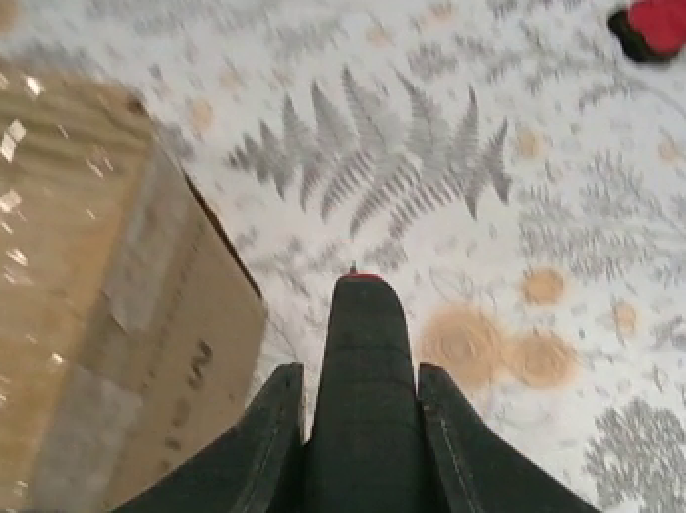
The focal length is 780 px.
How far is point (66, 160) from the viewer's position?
0.20 metres

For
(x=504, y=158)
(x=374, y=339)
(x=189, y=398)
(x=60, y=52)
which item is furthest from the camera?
(x=60, y=52)

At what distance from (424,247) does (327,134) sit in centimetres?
8.4

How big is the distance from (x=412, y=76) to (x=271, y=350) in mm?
174

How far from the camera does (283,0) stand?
463mm

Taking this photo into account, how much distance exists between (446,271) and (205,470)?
32.7 centimetres

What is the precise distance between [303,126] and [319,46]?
0.166 ft

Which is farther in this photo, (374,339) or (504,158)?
(504,158)

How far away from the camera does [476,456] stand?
9.7 centimetres

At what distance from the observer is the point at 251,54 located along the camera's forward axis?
0.45m

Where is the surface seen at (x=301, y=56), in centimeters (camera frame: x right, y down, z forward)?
(-2.4, -11.4, 45.2)

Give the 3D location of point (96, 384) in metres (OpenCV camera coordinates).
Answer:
(-0.064, 0.034, 0.206)

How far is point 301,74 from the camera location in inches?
17.65

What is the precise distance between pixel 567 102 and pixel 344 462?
0.37m

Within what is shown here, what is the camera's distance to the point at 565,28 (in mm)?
451

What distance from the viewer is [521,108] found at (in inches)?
17.23

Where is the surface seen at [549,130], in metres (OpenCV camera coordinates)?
(0.115, -0.070, 0.433)

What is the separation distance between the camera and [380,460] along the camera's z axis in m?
0.11

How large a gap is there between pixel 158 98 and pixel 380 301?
0.32m

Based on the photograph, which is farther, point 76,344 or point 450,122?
point 450,122

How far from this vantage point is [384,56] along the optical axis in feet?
1.48

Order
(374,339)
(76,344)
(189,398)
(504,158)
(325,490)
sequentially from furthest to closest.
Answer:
(504,158), (189,398), (76,344), (374,339), (325,490)

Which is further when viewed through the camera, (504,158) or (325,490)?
(504,158)
